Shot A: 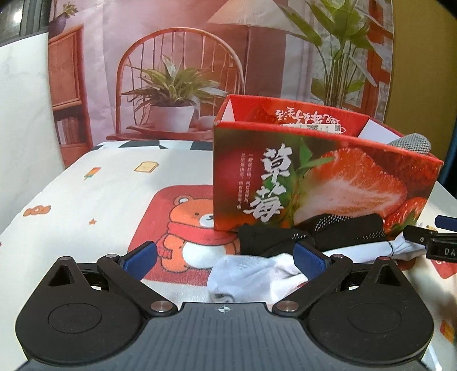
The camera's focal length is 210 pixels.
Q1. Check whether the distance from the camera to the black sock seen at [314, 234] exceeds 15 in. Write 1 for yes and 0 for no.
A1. 0

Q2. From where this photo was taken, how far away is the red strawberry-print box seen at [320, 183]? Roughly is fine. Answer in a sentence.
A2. The camera is 8 in from the red strawberry-print box seen at [320, 183].

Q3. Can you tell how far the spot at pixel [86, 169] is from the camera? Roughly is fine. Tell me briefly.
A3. Roughly 15 in from the viewpoint.

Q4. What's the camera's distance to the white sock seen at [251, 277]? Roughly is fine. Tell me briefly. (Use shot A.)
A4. Estimated at 7 in.

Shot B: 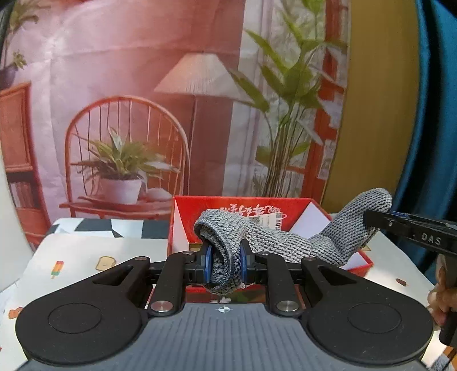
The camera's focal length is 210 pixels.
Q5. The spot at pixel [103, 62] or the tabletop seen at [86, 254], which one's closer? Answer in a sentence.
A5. That's the tabletop seen at [86, 254].

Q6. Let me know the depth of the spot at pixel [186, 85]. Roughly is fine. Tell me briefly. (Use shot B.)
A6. Roughly 21 in.

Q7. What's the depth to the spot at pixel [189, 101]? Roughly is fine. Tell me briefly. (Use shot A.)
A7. 24 in or so.

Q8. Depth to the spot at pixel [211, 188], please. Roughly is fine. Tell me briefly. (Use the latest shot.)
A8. Roughly 27 in.

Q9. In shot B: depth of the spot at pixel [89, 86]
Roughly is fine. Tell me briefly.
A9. About 19 in from the camera.

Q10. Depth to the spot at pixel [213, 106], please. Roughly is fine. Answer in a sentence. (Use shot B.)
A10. The spot at pixel [213, 106] sits about 23 in away.

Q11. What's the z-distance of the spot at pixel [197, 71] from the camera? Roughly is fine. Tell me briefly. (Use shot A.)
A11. About 22 in from the camera.

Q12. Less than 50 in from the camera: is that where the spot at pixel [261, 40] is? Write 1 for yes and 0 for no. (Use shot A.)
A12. 1

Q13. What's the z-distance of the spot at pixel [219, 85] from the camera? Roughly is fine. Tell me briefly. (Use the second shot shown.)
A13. Close to 22 in.

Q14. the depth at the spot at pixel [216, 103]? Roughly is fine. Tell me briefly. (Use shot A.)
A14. Looks like 24 in.

